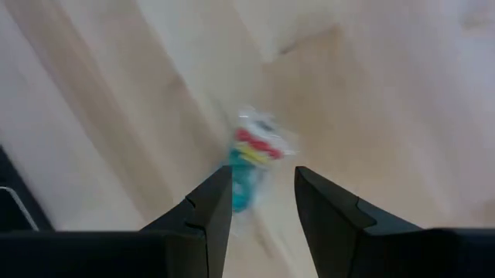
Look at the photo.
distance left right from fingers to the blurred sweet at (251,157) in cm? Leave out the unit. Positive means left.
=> 0.7
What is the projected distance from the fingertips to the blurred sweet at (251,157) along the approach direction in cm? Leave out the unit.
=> 3.3
